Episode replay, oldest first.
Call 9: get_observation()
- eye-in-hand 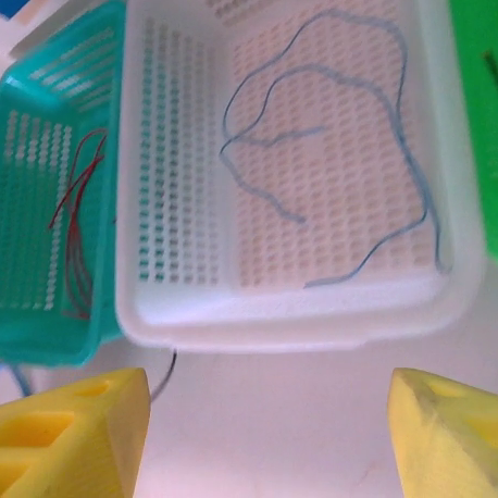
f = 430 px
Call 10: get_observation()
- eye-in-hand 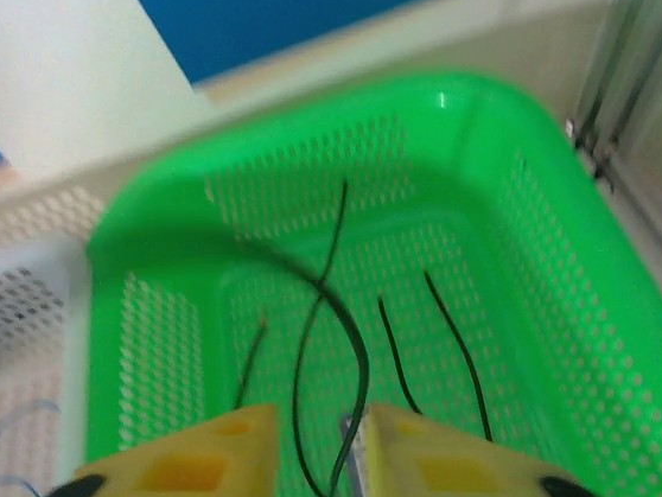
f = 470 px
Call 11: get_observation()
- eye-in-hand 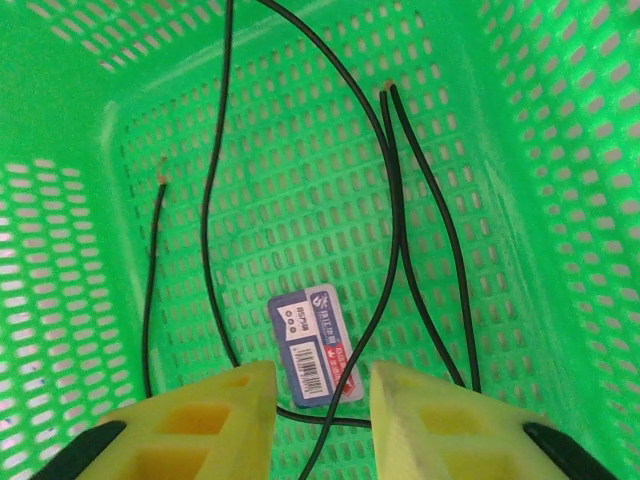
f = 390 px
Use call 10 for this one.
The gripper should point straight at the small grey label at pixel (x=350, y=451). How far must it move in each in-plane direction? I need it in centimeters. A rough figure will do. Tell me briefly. I'd say 2 cm to the right and 15 cm down.
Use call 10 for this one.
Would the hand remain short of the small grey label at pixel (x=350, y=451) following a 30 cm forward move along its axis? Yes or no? no
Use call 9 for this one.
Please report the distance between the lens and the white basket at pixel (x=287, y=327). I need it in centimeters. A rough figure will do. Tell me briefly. Roughly 25 cm.
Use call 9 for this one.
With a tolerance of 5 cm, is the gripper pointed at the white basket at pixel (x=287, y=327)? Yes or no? no
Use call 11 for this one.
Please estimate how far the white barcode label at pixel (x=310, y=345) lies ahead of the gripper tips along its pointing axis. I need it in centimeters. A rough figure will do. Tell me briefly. Approx. 7 cm.
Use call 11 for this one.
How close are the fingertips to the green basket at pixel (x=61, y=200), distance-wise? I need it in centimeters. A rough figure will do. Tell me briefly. That's about 17 cm.
